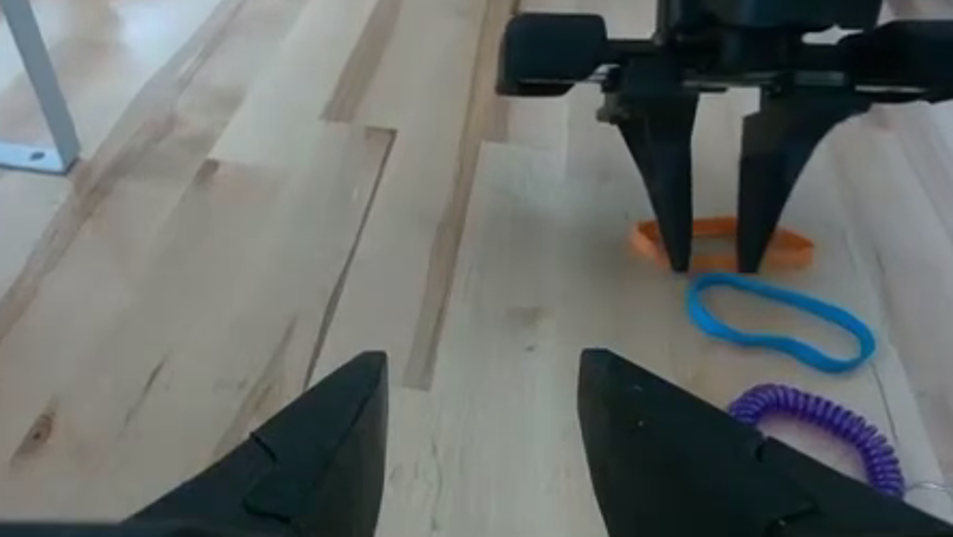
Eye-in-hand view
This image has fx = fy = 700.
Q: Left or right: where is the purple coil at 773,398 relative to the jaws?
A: Right, I think.
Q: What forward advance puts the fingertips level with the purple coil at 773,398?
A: 121 millimetres in the pointing direction.
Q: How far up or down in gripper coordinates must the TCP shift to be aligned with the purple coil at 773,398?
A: It's 79 millimetres down.
